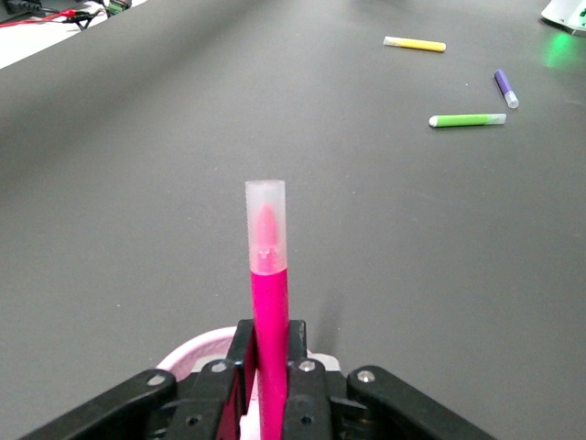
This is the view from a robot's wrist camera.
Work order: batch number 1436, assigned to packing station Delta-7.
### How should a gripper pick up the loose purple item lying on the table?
Grip gently across its narrow barrel

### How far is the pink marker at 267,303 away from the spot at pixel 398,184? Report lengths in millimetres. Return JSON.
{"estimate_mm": 315}

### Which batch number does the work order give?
1436

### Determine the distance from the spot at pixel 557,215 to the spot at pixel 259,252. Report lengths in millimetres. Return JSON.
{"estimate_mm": 418}

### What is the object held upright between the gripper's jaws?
A pink marker

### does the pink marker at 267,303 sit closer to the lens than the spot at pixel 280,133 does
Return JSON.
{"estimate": true}

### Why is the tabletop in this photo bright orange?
It isn't; the tabletop is grey

